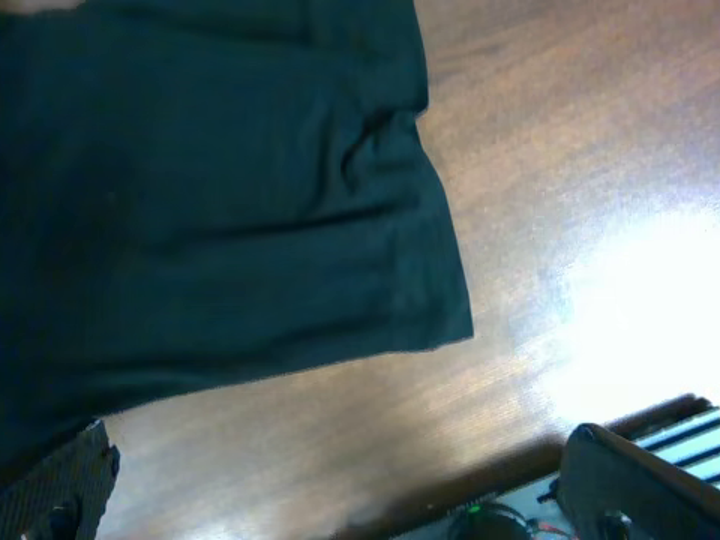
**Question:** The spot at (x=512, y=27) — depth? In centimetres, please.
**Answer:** Roughly 38.7 centimetres from the viewpoint.

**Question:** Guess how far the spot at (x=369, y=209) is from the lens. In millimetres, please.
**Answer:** 407 millimetres.

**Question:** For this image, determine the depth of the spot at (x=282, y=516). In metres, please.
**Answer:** Estimated at 0.439 metres.

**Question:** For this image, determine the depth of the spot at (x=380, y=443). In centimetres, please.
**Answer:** The camera is 42.4 centimetres from the spot at (x=380, y=443).

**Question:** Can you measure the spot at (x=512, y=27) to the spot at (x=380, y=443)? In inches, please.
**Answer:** About 14.1 inches.

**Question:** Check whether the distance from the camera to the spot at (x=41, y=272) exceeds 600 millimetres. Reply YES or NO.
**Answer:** NO

